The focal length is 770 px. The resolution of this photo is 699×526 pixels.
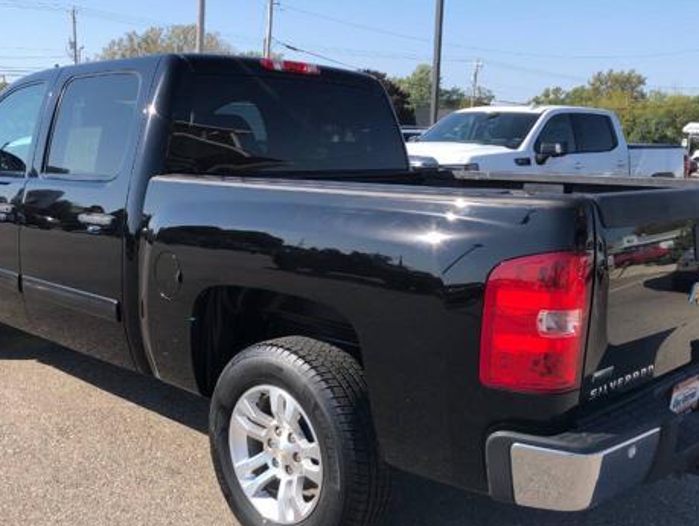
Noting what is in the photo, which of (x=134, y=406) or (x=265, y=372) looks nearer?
(x=265, y=372)

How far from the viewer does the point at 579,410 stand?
2.38m

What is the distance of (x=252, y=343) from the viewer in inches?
137

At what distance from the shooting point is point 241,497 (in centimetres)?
306

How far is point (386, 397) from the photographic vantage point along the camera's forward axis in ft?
8.43

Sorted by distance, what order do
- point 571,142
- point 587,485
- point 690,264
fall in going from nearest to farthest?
point 587,485, point 690,264, point 571,142

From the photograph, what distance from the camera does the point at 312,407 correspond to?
2.70 metres

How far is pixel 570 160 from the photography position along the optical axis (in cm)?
1090

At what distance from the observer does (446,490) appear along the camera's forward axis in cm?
358

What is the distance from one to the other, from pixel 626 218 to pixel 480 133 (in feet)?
28.5

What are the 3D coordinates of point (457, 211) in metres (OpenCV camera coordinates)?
(0.33, -0.16, 2.37)

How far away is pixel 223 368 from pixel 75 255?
94 centimetres

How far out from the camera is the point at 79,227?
3637 millimetres

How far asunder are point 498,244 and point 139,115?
1.97m

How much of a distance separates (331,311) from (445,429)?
0.73m

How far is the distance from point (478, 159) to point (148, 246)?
6.95m

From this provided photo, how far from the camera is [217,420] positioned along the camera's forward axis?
10.2 feet

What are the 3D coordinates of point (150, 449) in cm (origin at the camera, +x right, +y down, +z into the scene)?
(-101, 94, 385)

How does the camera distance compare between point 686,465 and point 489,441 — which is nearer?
point 489,441

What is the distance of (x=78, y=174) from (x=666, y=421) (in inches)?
113

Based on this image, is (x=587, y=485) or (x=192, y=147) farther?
(x=192, y=147)

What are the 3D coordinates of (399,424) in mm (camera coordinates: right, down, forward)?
(167, 537, 2551)

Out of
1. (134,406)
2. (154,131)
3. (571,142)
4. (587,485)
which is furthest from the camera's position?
(571,142)
